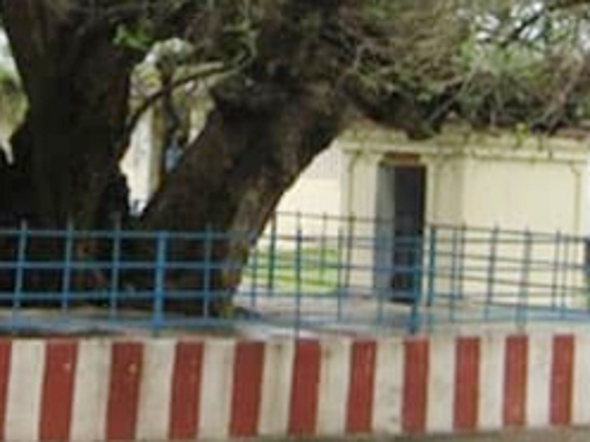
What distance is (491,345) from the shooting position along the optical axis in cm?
1363

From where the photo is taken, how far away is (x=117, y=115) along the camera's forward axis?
13472mm

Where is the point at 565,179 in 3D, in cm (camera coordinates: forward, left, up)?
(2253, -319, 49)

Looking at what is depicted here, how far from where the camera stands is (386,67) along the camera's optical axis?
11.5 metres

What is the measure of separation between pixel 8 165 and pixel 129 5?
223cm

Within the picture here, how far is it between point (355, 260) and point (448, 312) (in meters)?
7.03

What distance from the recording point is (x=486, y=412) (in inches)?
534

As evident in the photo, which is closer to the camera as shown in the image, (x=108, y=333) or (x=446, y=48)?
(x=446, y=48)

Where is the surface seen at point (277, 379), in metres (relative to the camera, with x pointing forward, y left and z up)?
(12.48, 0.12, -1.03)

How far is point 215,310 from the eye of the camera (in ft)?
44.9

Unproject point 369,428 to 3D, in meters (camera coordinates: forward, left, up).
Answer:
(12.92, -0.50, -1.40)

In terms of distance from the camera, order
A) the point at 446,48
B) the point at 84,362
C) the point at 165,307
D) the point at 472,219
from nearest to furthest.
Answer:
1. the point at 446,48
2. the point at 84,362
3. the point at 165,307
4. the point at 472,219

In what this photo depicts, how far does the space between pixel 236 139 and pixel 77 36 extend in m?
1.38

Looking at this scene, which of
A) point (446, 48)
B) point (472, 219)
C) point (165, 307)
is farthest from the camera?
point (472, 219)

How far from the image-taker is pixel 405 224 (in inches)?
747

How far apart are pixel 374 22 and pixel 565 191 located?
11287 millimetres

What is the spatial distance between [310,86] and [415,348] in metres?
1.97

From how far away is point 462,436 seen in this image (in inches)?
520

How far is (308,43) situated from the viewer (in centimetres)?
1206

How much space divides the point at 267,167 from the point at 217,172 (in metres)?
0.36

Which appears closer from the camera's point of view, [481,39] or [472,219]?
[481,39]

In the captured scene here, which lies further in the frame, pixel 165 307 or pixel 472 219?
pixel 472 219

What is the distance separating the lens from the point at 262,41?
12172 millimetres
